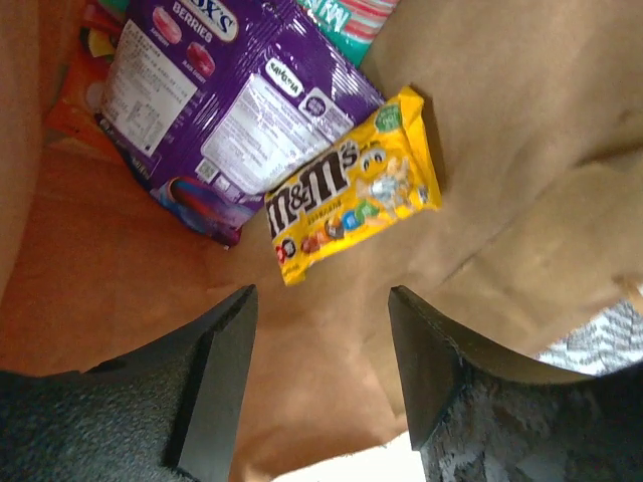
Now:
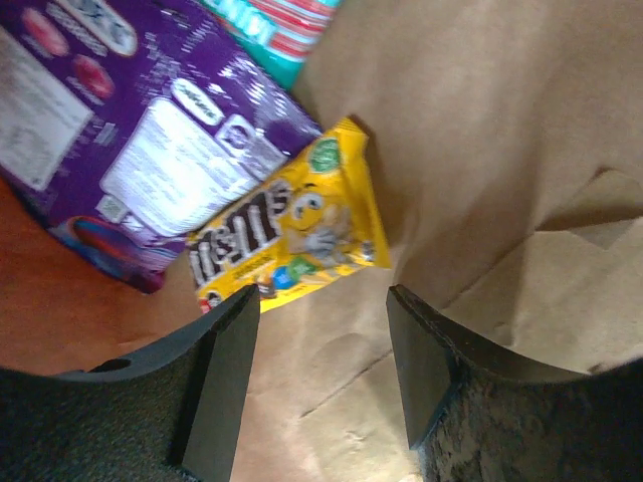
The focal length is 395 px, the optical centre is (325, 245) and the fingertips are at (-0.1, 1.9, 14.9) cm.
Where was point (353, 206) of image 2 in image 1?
[411, 158]
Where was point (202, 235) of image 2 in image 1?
[280, 191]
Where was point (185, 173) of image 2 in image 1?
[270, 138]
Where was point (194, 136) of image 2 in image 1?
[280, 106]
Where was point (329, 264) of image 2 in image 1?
[390, 206]
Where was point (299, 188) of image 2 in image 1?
[366, 145]
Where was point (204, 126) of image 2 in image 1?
[288, 98]
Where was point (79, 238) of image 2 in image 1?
[175, 198]
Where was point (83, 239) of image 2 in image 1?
[179, 199]
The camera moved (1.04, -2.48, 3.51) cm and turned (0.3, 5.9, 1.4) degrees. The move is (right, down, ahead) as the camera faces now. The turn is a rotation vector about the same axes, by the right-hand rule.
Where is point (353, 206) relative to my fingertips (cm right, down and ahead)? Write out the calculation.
Match in image 1: (411, 158)
Lens distortion: small
With the camera's turn undone = (411, 158) rotated by (-0.3, -5.9, -1.4) degrees = (367, 160)
Parallax in y = 160 - 206 = -46 px
Pixels from centre = 160 - 245 = -85 px
Depth = (focal length * move down - pixels from centre * move ahead) / parallax = (395 * (-2.48) - (-85) * 3.51) / (-46) = (-979.6 - (-298.35)) / (-46) = -681.25 / (-46) = 14.8 cm
Right of the camera = (x - centre x) * depth / focal length = (353 - 325) * 14.8 / 395 = 1.0 cm
Down from the camera = (y - centre y) * depth / focal length = (206 - 245) * 14.8 / 395 = -1.5 cm
From the fingertips = (right, down, depth) - fingertips = (1.0, -1.5, 14.8) - (-0.1, 1.9, 14.9) = (1.1, -3.4, -0.1) cm
Between the fingers? no
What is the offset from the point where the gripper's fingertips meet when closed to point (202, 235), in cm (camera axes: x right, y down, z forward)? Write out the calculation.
Match in image 1: (280, 191)
Lens distortion: small
With the camera's turn undone = (280, 191) rotated by (-0.3, -5.9, -1.4) degrees = (237, 194)
Parallax in y = 194 - 235 = -41 px
Pixels from centre = 194 - 245 = -51 px
Depth = (focal length * move down - pixels from centre * move ahead) / parallax = (395 * (-2.48) - (-51) * 3.51) / (-41) = (-979.6 - (-179.01)) / (-41) = -800.59 / (-41) = 19.5 cm
Right of the camera = (x - centre x) * depth / focal length = (202 - 325) * 19.5 / 395 = -6.1 cm
Down from the camera = (y - centre y) * depth / focal length = (235 - 245) * 19.5 / 395 = -0.5 cm
From the fingertips = (right, down, depth) - fingertips = (-6.1, -0.5, 19.5) - (-0.1, 1.9, 14.9) = (-6.0, -2.4, 4.6) cm
Between the fingers? no
